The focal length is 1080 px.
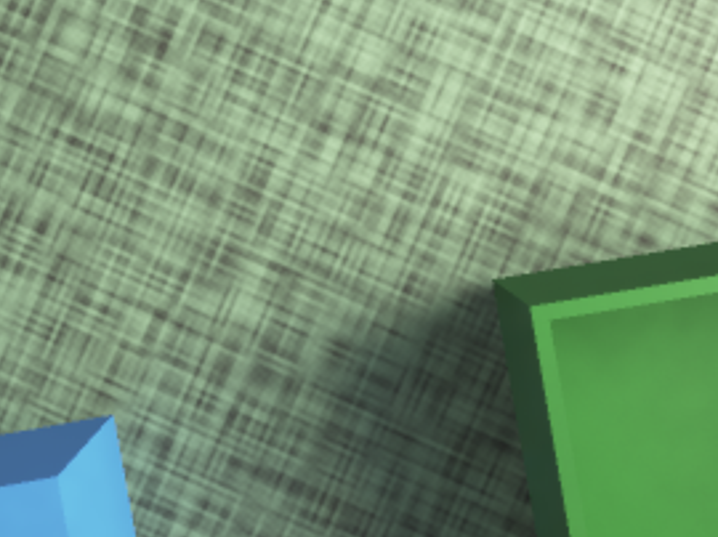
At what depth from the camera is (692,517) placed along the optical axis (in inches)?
8.64

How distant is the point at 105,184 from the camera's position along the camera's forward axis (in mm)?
214

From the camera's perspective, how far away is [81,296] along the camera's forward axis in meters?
0.216

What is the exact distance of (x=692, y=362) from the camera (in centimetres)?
21.7
